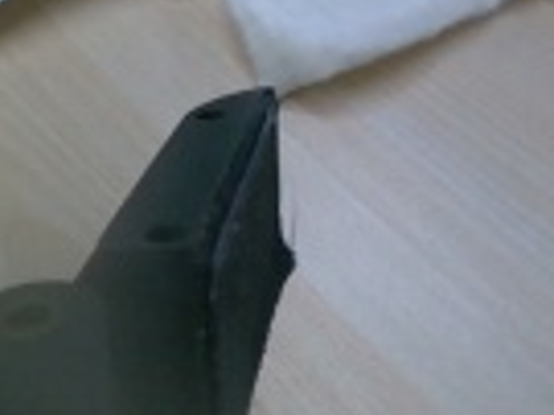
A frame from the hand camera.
Q1. Please tell me the depth of pixel (207, 71) as seen from the camera. Roughly is fine. Reply in plain English.
A1. Maybe 21 centimeters.

Q2. Please tell me the depth of pixel (211, 80) as seen from the camera. Roughly is fine. Reply in plain English.
A2. Maybe 21 centimeters.

Q3. Please tell me the depth of pixel (539, 343) as seen from the camera. Roughly is fine. Reply in plain English.
A3. Maybe 15 centimeters.

Q4. Please tell me the depth of pixel (338, 260) as seen from the camera. Roughly is fine. Reply in plain English.
A4. Maybe 17 centimeters.

Q5. Please tell me the depth of pixel (235, 22) as seen from the camera. Roughly is fine. Reply in plain English.
A5. Maybe 20 centimeters.

Q6. Please tell me the depth of pixel (190, 26) as seen from the camera. Roughly is fine. Reply in plain English.
A6. Maybe 22 centimeters.

Q7. Estimate the true distance between pixel (519, 375) and pixel (338, 260). Roughly is fine. Reply in plain English.
A7. It's about 4 centimeters.

Q8. what depth is pixel (519, 375) at
Roughly is fine. Reply in plain English.
A8. Around 15 centimeters.

